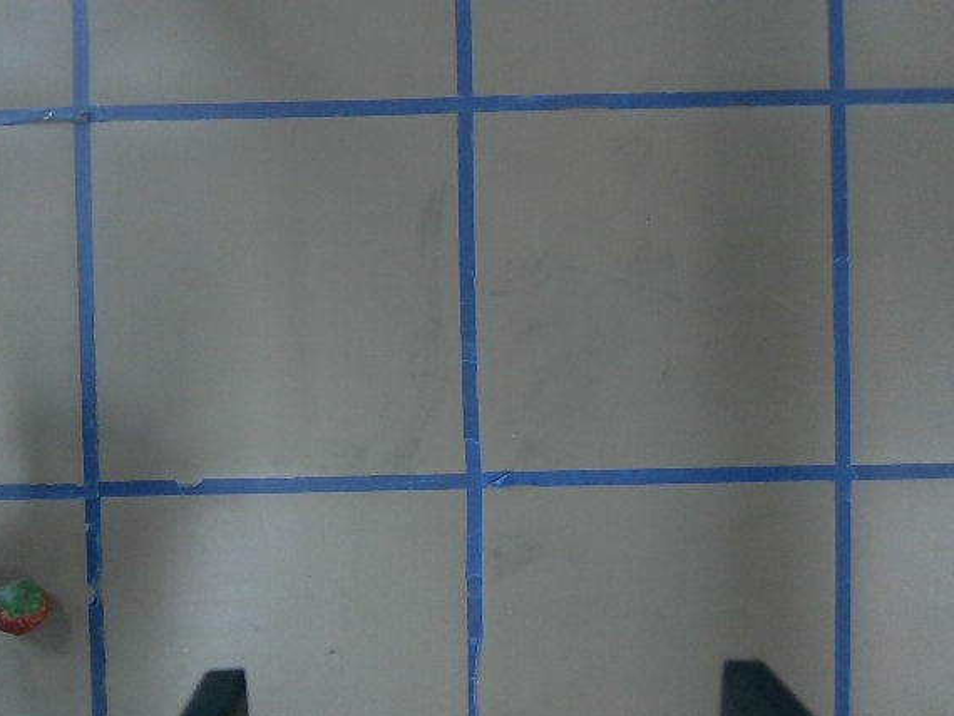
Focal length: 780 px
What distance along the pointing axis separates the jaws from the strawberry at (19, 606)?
Around 11.8 inches.
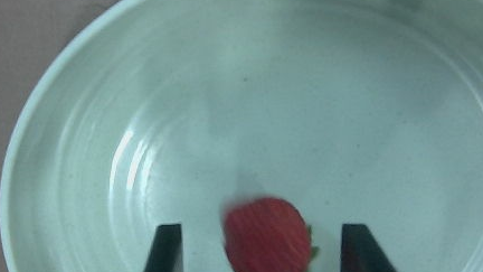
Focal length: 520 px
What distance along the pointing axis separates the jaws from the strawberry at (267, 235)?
Around 1.3 inches.
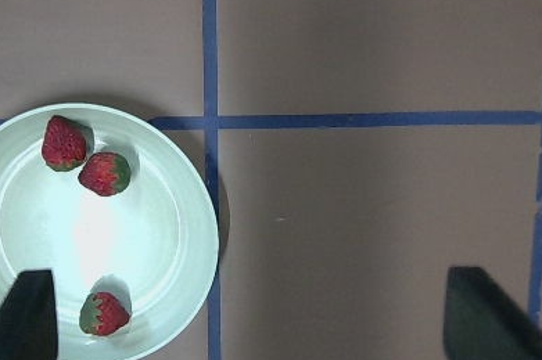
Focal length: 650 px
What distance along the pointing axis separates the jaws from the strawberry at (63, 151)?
Around 11.2 inches.
